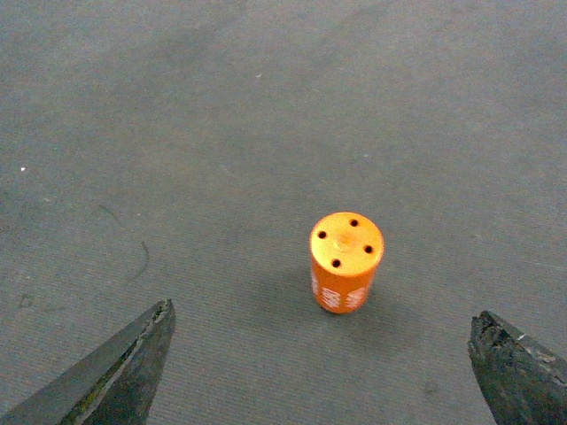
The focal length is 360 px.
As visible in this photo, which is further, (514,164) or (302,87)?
(302,87)

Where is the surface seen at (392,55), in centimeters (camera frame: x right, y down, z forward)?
(13.0, -20.7, 44.4)

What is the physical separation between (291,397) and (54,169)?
1.105 ft

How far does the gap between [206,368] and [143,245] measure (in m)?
0.126

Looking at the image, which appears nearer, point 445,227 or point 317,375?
point 317,375

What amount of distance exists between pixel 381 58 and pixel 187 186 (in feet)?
0.945

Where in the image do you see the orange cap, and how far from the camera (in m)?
(345,260), 0.210 m

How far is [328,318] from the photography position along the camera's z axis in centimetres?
26.8

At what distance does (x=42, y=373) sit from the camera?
265 mm

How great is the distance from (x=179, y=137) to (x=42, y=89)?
22.4 cm

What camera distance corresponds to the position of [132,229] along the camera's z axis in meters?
0.328

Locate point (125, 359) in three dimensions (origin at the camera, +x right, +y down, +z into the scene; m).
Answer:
(-0.035, 0.030, 0.076)

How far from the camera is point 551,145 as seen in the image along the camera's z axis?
0.344m

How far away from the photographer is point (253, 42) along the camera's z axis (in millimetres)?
480

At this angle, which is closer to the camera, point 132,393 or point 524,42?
point 132,393

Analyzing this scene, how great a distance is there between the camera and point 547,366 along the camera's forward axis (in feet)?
0.254

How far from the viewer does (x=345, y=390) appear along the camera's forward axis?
24.2 centimetres

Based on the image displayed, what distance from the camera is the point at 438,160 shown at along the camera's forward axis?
34.4 cm
